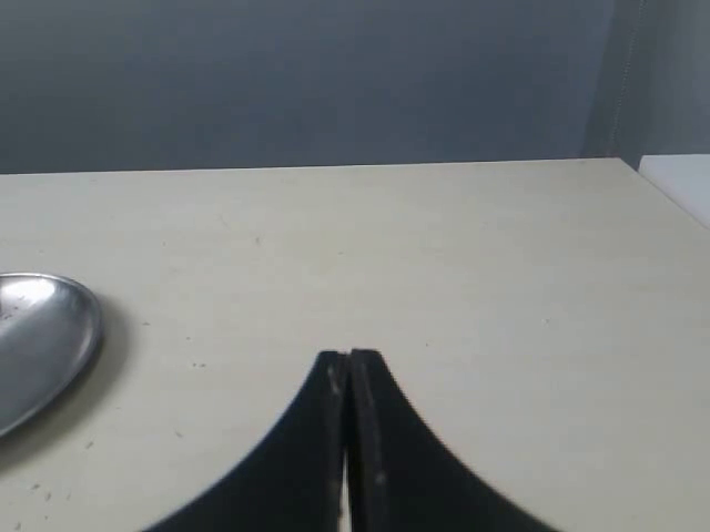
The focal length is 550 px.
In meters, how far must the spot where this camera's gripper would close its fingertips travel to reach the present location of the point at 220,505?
0.059

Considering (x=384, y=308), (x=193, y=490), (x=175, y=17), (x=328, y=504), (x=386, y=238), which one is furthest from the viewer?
(x=175, y=17)

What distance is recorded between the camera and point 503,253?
512mm

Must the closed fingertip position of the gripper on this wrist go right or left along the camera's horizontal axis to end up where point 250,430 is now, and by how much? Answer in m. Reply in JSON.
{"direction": "left", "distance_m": 0.063}

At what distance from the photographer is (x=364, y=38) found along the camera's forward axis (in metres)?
0.812

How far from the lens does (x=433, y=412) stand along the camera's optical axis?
1.145ft

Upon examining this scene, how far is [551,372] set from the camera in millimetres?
379

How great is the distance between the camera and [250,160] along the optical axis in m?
0.888

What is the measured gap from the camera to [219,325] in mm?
425

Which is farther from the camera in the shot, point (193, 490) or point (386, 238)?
point (386, 238)

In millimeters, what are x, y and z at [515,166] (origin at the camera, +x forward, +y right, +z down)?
(683, 202, -96)

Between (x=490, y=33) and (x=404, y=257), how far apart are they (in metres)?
0.482

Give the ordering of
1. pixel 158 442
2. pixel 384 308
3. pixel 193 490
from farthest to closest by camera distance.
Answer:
pixel 384 308, pixel 158 442, pixel 193 490

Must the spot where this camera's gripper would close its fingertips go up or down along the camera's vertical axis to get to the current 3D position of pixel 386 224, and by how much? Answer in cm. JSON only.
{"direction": "up", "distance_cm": 5.1}

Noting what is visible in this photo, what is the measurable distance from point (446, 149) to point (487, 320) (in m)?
0.532

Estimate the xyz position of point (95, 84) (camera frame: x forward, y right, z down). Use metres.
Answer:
(0.815, -0.380, -0.234)

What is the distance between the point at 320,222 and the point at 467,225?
15.1cm

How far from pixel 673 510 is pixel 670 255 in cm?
27.8

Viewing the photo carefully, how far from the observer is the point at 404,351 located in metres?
0.397

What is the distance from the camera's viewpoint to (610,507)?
0.294 m

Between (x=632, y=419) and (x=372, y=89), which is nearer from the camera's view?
(x=632, y=419)

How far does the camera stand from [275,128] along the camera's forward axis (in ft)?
2.839

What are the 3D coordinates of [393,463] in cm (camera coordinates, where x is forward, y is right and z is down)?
(7.4, 0.5, 3.0)

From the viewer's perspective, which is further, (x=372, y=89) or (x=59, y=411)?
(x=372, y=89)

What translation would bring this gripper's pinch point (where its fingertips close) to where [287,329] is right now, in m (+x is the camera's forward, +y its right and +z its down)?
(0.300, -0.050, 0.035)

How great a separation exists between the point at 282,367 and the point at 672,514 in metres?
0.244

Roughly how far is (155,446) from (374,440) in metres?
0.293
